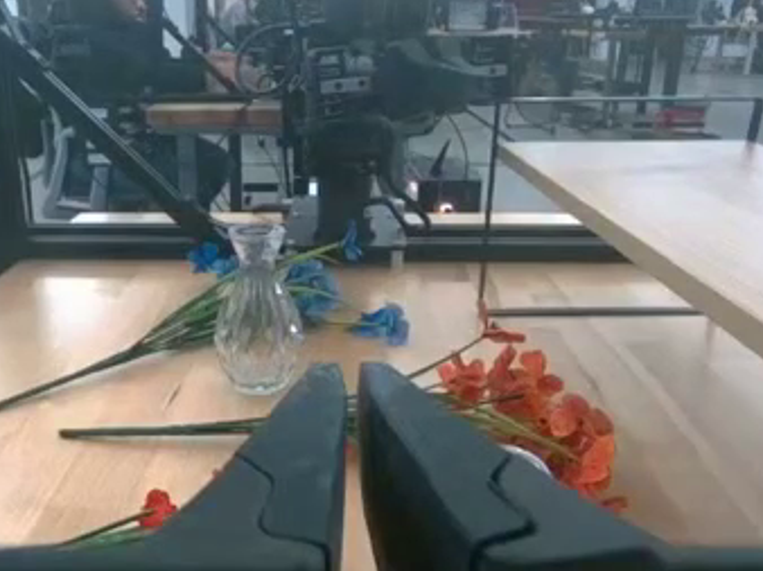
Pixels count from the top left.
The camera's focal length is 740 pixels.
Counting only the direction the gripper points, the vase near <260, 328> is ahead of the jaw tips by 34.9 centimetres.
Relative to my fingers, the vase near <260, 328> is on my left.
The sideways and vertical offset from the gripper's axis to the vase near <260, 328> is 2.9 centimetres to the left and 14.9 centimetres down.
